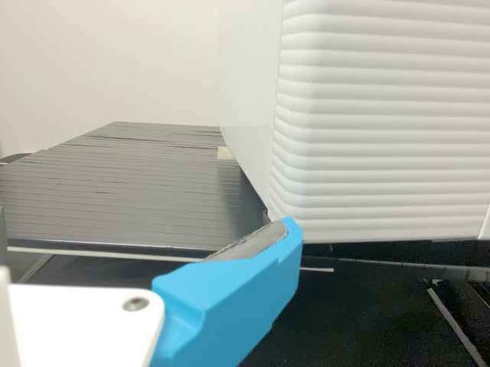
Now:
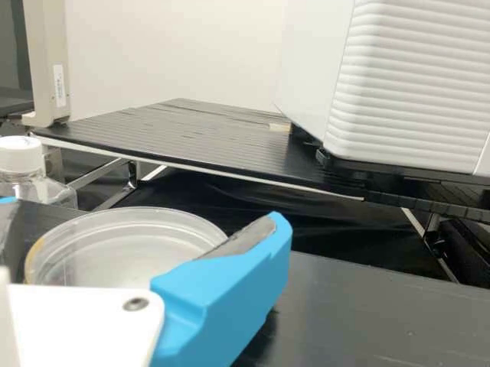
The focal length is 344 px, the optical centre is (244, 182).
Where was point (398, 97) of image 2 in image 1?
[365, 155]
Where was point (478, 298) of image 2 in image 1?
out of view
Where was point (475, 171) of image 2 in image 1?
[479, 236]
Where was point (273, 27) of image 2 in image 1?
[217, 30]
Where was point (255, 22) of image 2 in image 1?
[196, 27]
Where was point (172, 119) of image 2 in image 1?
[97, 161]
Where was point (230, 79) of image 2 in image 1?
[177, 92]
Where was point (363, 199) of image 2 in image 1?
[333, 270]
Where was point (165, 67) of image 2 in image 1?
[103, 85]
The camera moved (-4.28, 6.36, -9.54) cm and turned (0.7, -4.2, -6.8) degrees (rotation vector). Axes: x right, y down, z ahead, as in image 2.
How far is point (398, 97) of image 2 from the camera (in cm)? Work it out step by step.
Same point in image 1: (365, 155)
Lens distortion: small
Corrected for the turn = (365, 155) rotated by (-0.7, 4.2, 6.8) degrees = (396, 175)
Disparity in y = 175 - 97 = 78 px
Pixels from centre = 175 - 182 = -7 px
Depth = (focal length · move down - pixels from centre · move ahead) / disparity = (344 · 6.36 - (-7) · (-9.54)) / 78 = (2187.84 - 66.78) / 78 = 2121.06 / 78 = 27.2 cm
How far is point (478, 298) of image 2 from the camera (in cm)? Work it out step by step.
Same point in image 1: out of view, so can't triangulate
Estimated depth ≈ 18.8 cm
